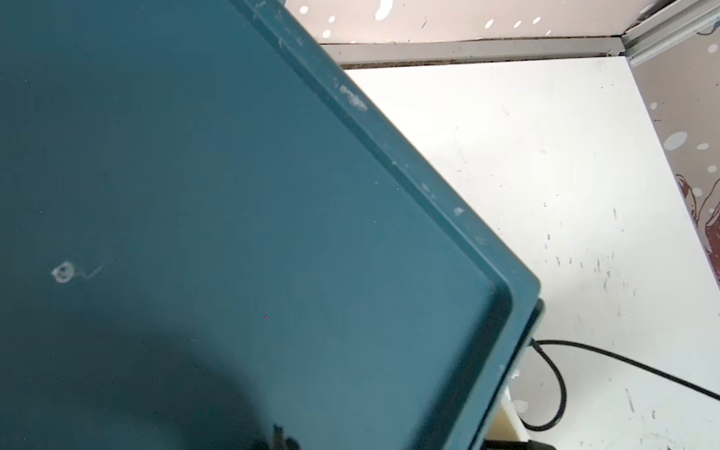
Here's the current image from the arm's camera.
### Quick one: depth of the surface at <468, 153> in millimetres? Just the number.
481

### Which lies at the greater depth: the surface at <179, 279> or the surface at <400, 262>?
surface at <400, 262>

### What's the distance to the surface at <404, 105> from the camera position in millimetres? Just the number.
453

### In this photo, does the surface at <382, 130> lie less than 70 mm from the point the shot was taken from? Answer yes or no.
no

### What's the distance to the surface at <314, 433> from the camera position in millimetres? Just the number.
100

### Give me the depth of the surface at <306, 265>. I need it in millimetres. Just the number.
110

